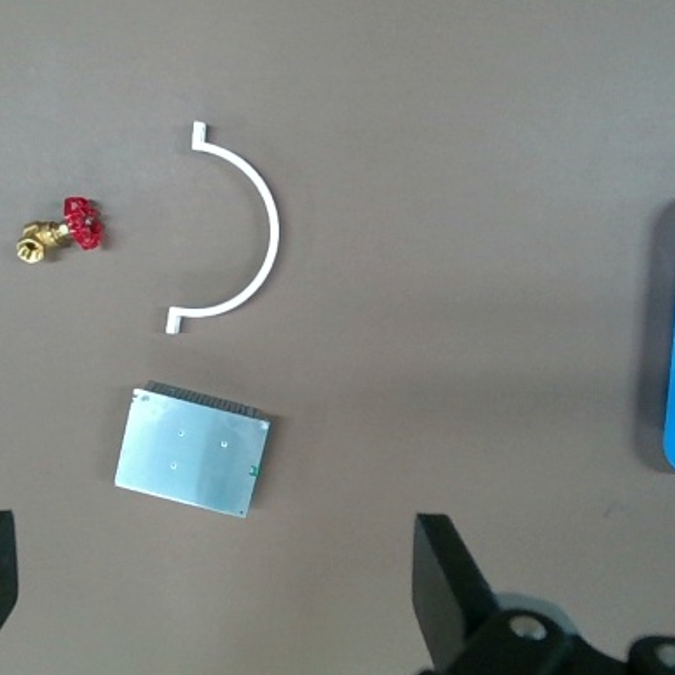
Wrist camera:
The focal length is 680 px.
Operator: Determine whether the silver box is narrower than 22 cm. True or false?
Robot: true
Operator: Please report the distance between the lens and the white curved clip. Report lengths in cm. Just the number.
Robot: 61.6
